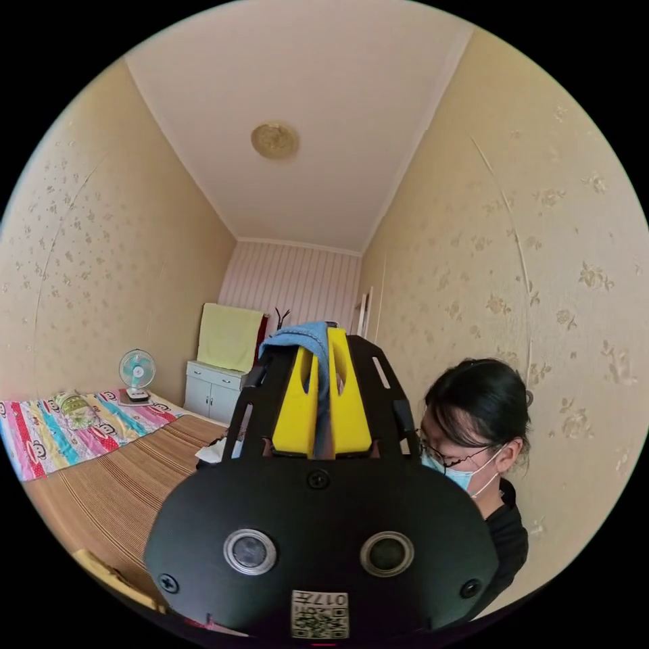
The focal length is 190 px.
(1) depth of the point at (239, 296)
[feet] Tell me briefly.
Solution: Depth: 12.5 ft.
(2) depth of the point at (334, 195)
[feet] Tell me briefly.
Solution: Depth: 8.1 ft.
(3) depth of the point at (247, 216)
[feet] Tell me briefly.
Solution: Depth: 10.3 ft.
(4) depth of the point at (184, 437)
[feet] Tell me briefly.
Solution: Depth: 4.3 ft.
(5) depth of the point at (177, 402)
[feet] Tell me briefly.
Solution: Depth: 9.0 ft.
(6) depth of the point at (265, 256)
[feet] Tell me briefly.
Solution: Depth: 13.0 ft.
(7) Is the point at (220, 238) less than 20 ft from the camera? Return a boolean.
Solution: True
